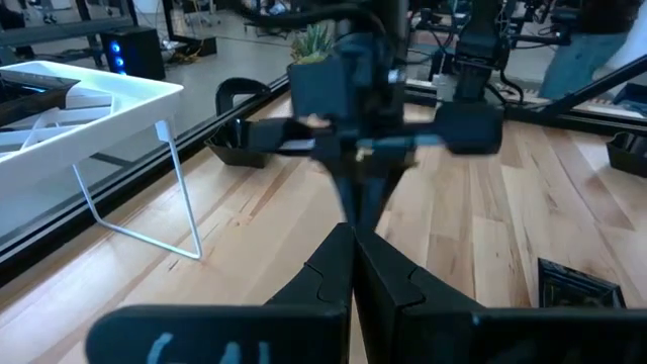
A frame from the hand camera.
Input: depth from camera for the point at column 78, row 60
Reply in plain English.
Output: I'd estimate 3.440 m.
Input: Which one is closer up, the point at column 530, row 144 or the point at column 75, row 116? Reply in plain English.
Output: The point at column 75, row 116 is closer.
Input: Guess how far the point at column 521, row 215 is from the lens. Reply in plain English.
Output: 0.383 m.
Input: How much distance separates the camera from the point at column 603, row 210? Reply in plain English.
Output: It's about 0.400 m away.
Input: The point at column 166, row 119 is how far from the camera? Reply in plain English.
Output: 0.217 m.
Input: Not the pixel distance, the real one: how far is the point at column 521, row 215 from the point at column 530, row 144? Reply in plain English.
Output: My estimate is 0.234 m.
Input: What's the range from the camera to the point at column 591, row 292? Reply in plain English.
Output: Approximately 0.281 m.
